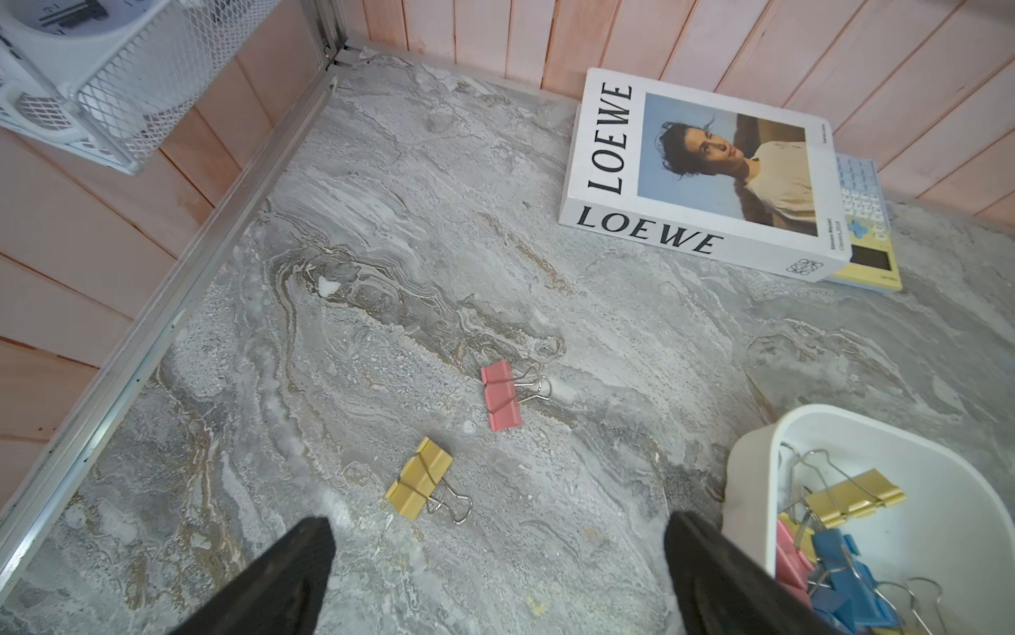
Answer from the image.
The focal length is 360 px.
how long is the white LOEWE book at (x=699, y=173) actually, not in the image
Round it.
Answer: about 27 cm
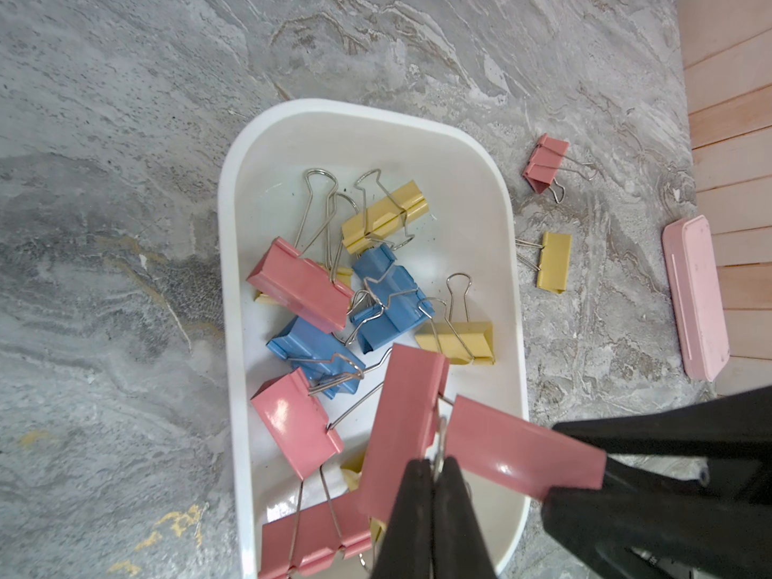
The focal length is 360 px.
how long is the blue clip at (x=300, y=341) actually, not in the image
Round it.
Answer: about 4 cm
